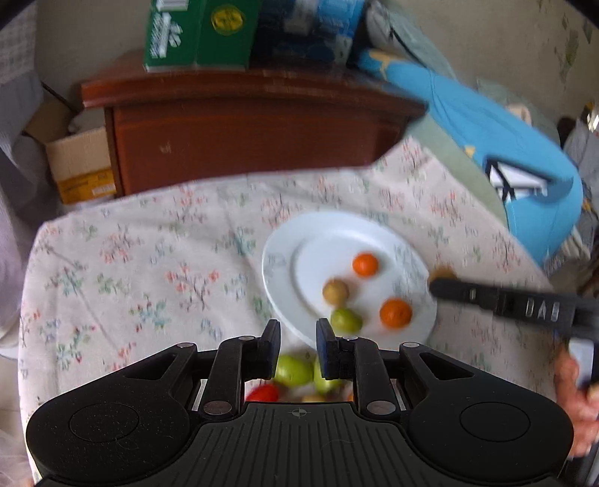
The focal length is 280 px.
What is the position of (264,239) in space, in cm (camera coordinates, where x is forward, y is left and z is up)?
(32.3, 4.2, 2.3)

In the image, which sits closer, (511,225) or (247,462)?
(247,462)

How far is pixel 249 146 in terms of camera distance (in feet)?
1.130

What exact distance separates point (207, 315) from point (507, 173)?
408 mm

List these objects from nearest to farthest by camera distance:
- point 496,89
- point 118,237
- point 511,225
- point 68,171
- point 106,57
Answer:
point 118,237, point 511,225, point 68,171, point 106,57, point 496,89

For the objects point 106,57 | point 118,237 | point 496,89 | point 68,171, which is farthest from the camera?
point 496,89

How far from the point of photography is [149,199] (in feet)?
1.037

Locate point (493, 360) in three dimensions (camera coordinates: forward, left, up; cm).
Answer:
(26.8, -23.7, -12.4)

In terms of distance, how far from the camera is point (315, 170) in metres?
0.427

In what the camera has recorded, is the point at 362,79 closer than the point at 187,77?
No

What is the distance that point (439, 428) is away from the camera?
0.161ft

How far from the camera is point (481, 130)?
31.2 centimetres

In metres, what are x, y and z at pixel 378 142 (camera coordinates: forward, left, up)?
(0.427, -0.130, 0.195)

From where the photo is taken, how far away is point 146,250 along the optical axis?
275mm

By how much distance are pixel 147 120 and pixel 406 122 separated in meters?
0.399

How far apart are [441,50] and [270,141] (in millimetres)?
846

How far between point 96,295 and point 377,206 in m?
0.399

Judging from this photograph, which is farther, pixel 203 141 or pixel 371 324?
pixel 203 141

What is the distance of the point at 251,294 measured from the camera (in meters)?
0.268

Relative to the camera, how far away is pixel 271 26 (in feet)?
1.325

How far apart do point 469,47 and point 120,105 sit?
1144 millimetres

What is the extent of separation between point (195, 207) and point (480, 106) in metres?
0.426

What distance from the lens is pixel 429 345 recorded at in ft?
0.884
